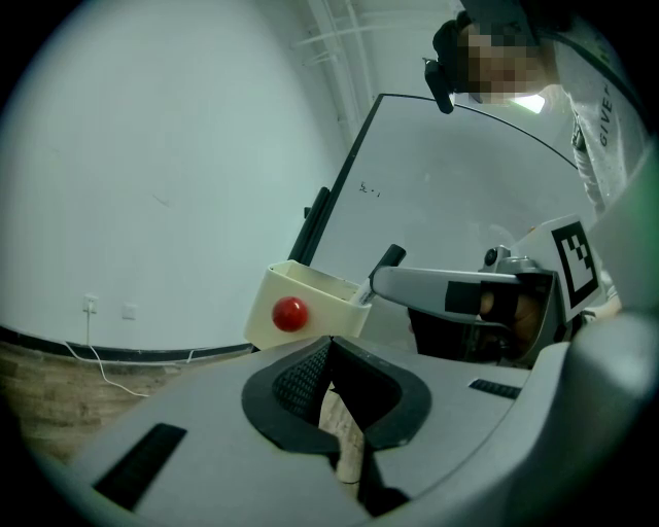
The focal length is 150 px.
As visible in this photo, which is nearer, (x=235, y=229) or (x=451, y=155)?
(x=451, y=155)

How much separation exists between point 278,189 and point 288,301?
1632 mm

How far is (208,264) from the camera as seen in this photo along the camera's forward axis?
1.017 meters

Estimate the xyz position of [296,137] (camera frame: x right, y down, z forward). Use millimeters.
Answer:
(-376, -1391, 1442)

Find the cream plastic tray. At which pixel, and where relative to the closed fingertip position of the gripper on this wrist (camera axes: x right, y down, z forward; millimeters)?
(309,297), offset (-27, -20, 31)

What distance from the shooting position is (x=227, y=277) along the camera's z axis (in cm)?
118.2

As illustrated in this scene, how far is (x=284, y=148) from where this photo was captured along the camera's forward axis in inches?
53.78

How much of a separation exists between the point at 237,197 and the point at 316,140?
1392mm

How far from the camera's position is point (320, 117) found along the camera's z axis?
1671mm

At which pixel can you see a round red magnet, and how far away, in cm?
(290, 312), 12.0 cm

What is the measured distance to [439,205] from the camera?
24.5 cm

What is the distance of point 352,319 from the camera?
0.431ft

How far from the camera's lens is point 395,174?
28.1 centimetres

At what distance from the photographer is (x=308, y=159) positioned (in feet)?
5.679

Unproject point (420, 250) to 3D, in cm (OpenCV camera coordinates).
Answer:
(14.7, -1.8, 23.1)

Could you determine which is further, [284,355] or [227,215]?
[227,215]

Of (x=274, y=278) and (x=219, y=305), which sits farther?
(x=219, y=305)

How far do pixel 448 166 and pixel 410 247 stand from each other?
23.5 cm

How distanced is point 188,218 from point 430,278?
128.9 cm
